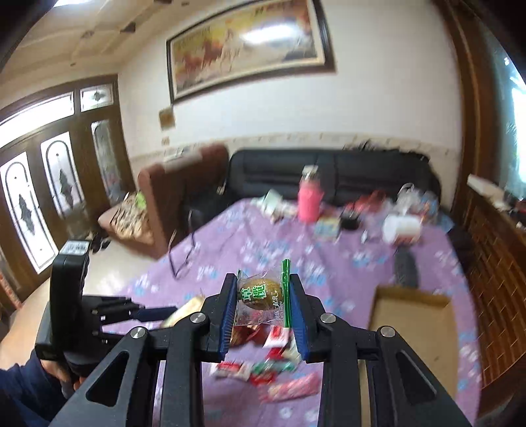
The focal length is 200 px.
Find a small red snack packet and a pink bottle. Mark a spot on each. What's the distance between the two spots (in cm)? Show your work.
Small red snack packet: at (305, 386), depth ≈ 23.5 cm
Pink bottle: at (309, 194), depth ≈ 65.7 cm
Gap in the image plane ≈ 36.6 cm
Depth gap = 65.7 - 23.5 = 42.2 cm
Distance = √(gap in the image plane² + depth gap²) = √(36.6² + 42.2²) = 55.9 cm
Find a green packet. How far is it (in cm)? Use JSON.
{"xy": [263, 300], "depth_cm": 11.1}
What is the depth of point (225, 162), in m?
1.923
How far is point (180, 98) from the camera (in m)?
1.927
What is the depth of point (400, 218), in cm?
49.8
